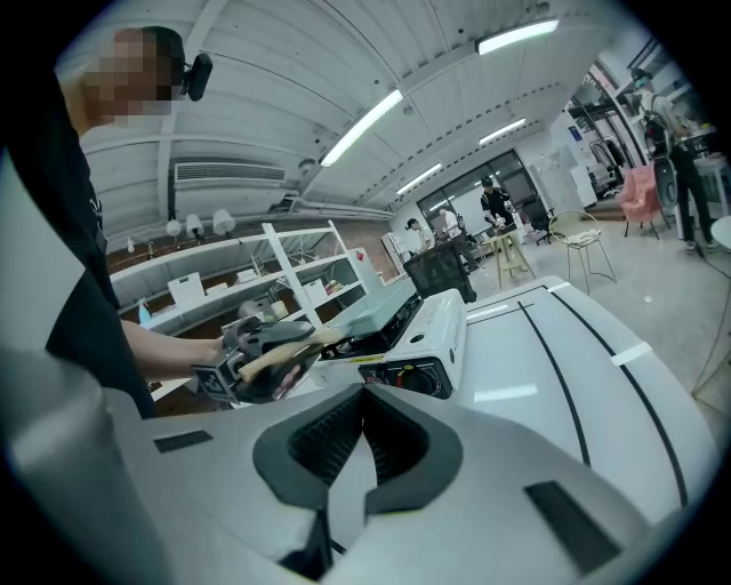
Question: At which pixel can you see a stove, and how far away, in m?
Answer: 430,337, 0.24 metres

